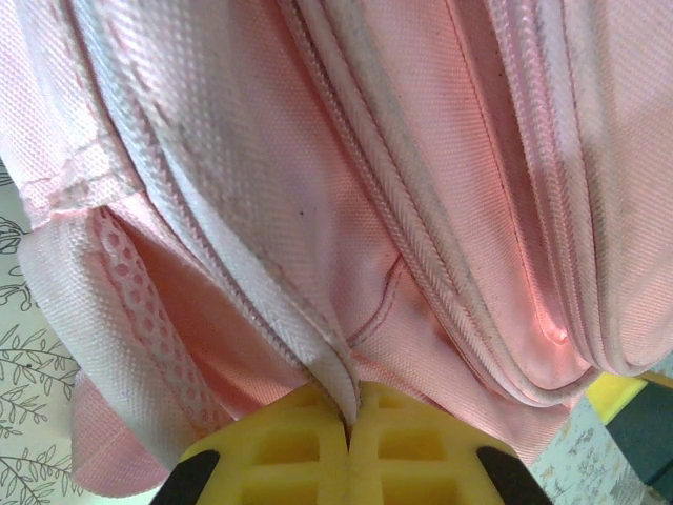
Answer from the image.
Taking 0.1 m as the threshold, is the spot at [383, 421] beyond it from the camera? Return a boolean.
False
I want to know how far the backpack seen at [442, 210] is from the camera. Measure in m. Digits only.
0.091
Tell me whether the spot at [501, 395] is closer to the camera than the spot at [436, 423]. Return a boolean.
False
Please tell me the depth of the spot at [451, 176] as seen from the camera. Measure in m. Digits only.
0.091
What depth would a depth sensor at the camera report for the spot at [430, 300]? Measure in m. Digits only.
0.101
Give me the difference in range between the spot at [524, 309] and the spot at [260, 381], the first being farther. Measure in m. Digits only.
0.020
